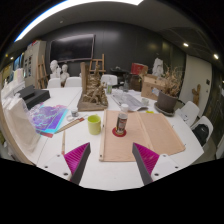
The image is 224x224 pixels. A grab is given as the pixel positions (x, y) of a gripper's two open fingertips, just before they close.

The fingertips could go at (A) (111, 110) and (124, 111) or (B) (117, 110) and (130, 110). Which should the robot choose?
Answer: B

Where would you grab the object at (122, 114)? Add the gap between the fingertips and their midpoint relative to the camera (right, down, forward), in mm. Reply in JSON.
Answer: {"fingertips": [[119, 110], [129, 111]], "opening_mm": 54, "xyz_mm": [61, -2, 459]}

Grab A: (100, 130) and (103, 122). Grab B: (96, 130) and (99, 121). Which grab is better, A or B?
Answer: B

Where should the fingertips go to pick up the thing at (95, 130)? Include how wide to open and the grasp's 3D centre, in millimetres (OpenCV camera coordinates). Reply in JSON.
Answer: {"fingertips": [[86, 126], [102, 124]], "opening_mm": 88, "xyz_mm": [-101, 80, 481]}

